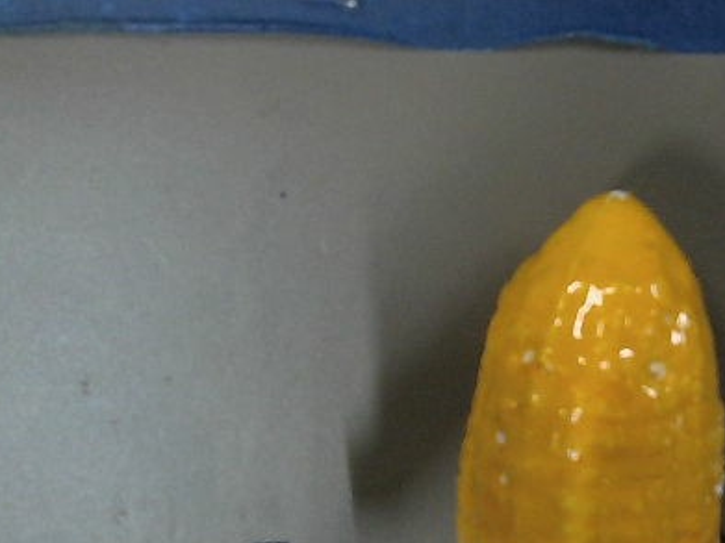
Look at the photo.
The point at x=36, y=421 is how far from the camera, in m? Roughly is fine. 0.17 m.
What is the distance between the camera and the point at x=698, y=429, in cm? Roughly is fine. It's about 12 cm away.
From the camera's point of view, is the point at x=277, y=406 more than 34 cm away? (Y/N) N.
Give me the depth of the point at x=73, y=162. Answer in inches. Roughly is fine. Roughly 6 in from the viewpoint.
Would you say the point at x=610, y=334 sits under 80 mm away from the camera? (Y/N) N.
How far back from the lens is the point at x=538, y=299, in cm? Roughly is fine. About 12 cm from the camera.
